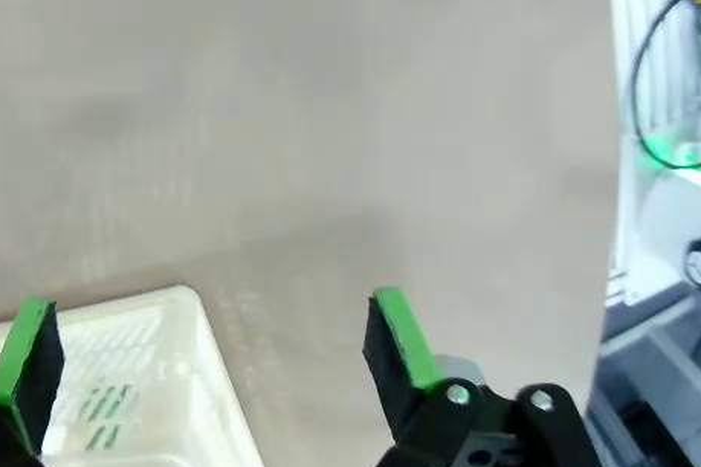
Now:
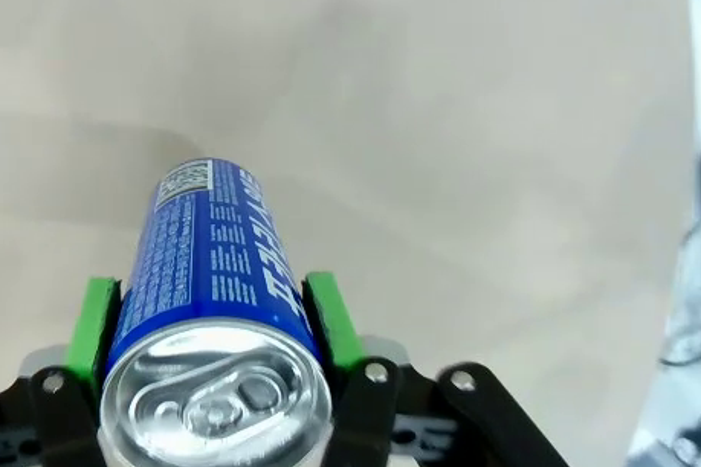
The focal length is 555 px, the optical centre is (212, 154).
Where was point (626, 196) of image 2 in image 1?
out of view
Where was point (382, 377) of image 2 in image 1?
on the gripper
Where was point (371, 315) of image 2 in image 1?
out of view
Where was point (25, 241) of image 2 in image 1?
out of view
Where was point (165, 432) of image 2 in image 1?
out of view
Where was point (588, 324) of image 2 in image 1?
out of view
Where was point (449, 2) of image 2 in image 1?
out of view
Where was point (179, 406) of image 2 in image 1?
out of view
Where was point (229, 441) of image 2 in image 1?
out of view
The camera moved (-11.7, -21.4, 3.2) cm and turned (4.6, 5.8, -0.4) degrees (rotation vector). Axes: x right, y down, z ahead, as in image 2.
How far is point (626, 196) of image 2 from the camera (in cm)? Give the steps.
Same point in image 1: out of view, so can't triangulate
Depth by eye: about 30.3 cm
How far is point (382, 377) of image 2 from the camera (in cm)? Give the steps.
Same point in image 1: it moves with the camera, so can't triangulate
Depth by eye: about 10.0 cm
